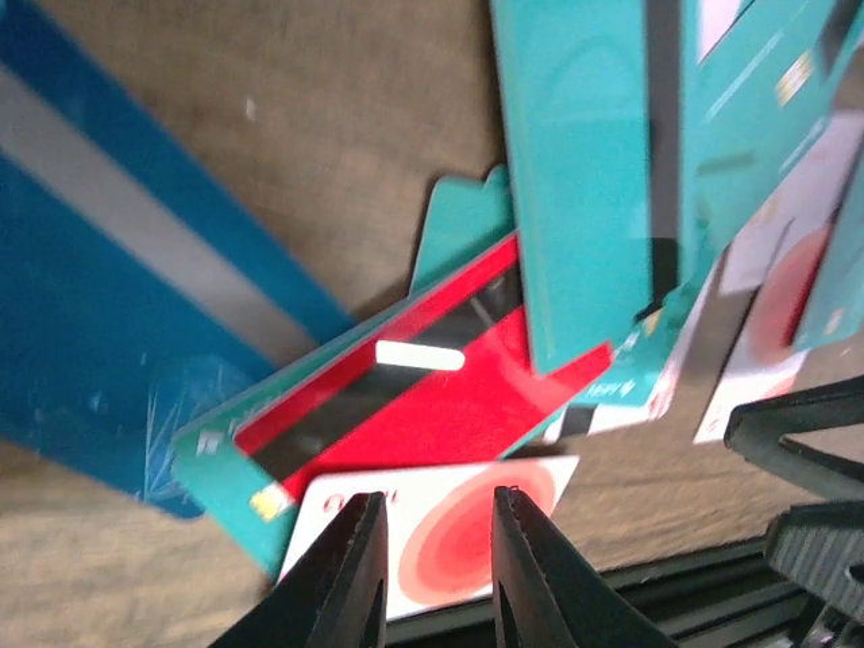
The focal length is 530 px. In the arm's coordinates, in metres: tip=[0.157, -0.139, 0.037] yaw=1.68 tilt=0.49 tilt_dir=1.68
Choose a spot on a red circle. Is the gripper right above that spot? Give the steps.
Red circle: at (446, 563)
Going straight down, the gripper lands at: (375, 431)
Error right in the picture ≈ 0.020 m
Error up in the picture ≈ -0.056 m
Picture right, in the arm's axes = (cos(yaw), sin(yaw)) = (cos(1.68), sin(1.68)) = (-0.109, 0.994)
Picture up, in the arm's axes = (-sin(yaw), cos(yaw)) = (-0.994, -0.109)
Move = error right × picture right + error up × picture up = 0.020 × (-0.109, 0.994) + (-0.056) × (-0.994, -0.109) = (0.053, 0.026) m
New position = tip + move = (0.157, -0.139) + (0.053, 0.026) = (0.210, -0.113) m
Length of the move = √(0.053² + 0.026²) = 0.059 m
Lined up (within 0.02 m)? 0.059 ≥ 0.02, so no
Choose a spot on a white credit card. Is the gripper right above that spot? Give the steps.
White credit card: at (439, 506)
Going straight down, the gripper lands at: (375, 431)
Error right in the picture ≈ 0.018 m
Error up in the picture ≈ -0.032 m
Picture right, in the arm's axes = (cos(yaw), sin(yaw)) = (cos(1.68), sin(1.68)) = (-0.109, 0.994)
Picture up, in the arm's axes = (-sin(yaw), cos(yaw)) = (-0.994, -0.109)
Move = error right × picture right + error up × picture up = 0.018 × (-0.109, 0.994) + (-0.032) × (-0.994, -0.109) = (0.030, 0.021) m
New position = tip + move = (0.157, -0.139) + (0.030, 0.021) = (0.187, -0.118) m
Length of the move = √(0.030² + 0.021²) = 0.037 m
Lined up (within 0.02 m)? 0.037 ≥ 0.02, so no
